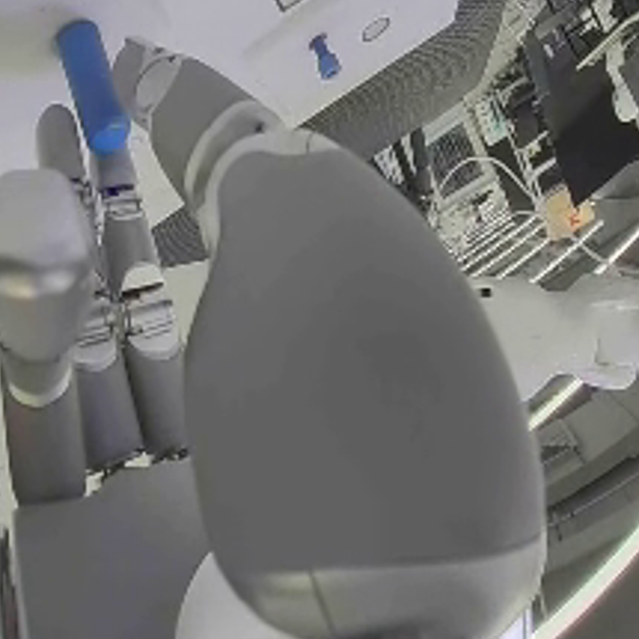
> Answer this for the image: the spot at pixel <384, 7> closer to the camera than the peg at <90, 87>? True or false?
False
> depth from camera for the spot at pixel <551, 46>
191.0 cm
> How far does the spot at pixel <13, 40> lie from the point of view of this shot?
9.9 cm
